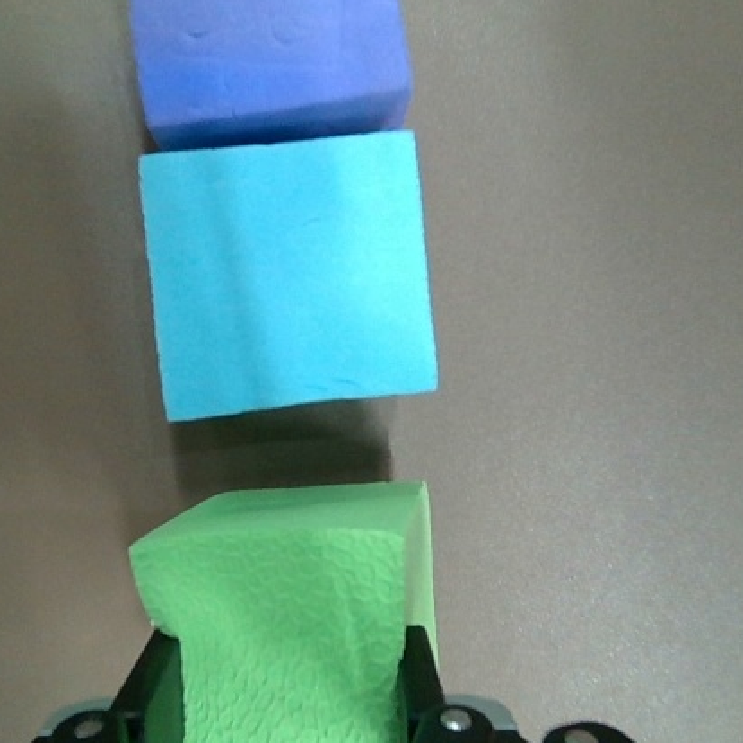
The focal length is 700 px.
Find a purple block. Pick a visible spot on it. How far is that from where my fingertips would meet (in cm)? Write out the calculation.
Where the fingertips would meet: at (290, 657), depth ≈ 16.4 cm
Purple block: at (264, 45), depth ≈ 15.2 cm
Ahead = object depth - fingertip depth = 15.2 - 16.4 = -1.2 cm
Right of the fingertips ≈ -0.5 cm
Down from the fingertips ≈ -13.9 cm
Straight-line distance = √(ahead² + right² + down²) = √((-1.2)² + (-0.5)² + (-13.9)²) = 14.0 cm
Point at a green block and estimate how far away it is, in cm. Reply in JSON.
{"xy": [289, 638], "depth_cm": 14.0}
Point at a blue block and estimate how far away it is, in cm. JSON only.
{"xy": [291, 268], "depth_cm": 15.3}
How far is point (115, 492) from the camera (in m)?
0.22
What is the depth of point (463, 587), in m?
0.22
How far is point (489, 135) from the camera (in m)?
0.21
